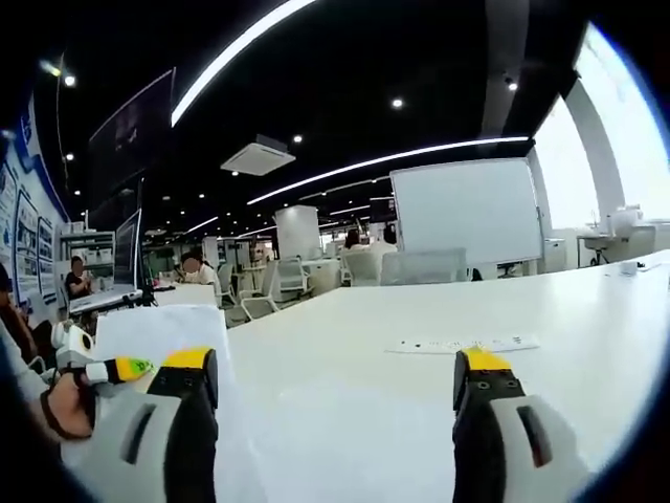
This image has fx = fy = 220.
deeper of point (277, 244) and point (370, 356)	Point (277, 244)
point (159, 258) depth (from camera)	4.44 m
camera range to point (262, 262)	5.17 m
point (459, 318) depth (from camera)	0.47 m
